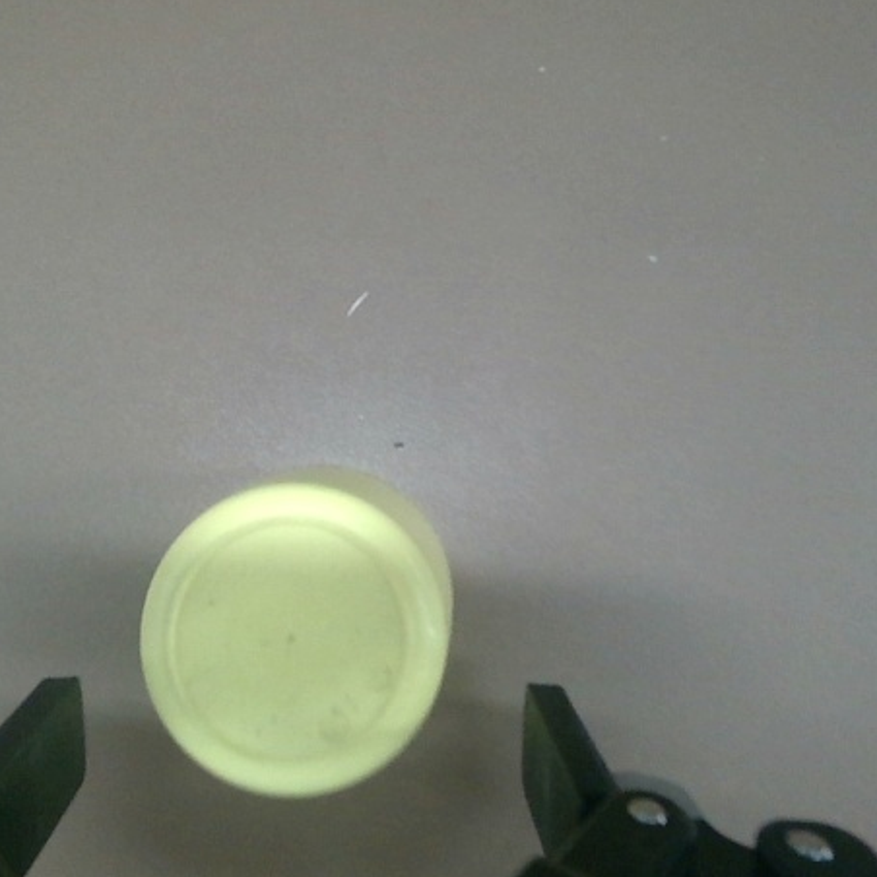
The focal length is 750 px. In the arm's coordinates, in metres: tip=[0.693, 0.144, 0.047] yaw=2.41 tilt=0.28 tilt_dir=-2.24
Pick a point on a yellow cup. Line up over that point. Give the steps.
Yellow cup: at (299, 631)
Where the gripper would land: (310, 703)
Offset right in the picture: about 0.000 m
Offset up in the picture: about 0.019 m
Picture right, in the arm's axes = (cos(yaw), sin(yaw)) = (cos(2.41), sin(2.41)) = (-0.744, 0.668)
Picture up, in the arm's axes = (-sin(yaw), cos(yaw)) = (-0.668, -0.744)
Move = offset right * picture right + offset up * picture up = 0.000 * (-0.744, 0.668) + 0.019 * (-0.668, -0.744) = (-0.013, -0.014) m
Target = tip + move = (0.693, 0.144) + (-0.013, -0.014) = (0.680, 0.130) m
Length of the move = sqrt((-0.013)^2 + (-0.014)^2) = 0.019 m
Lined up already (within 0.02 m)? 0.019 < 0.02, so yes
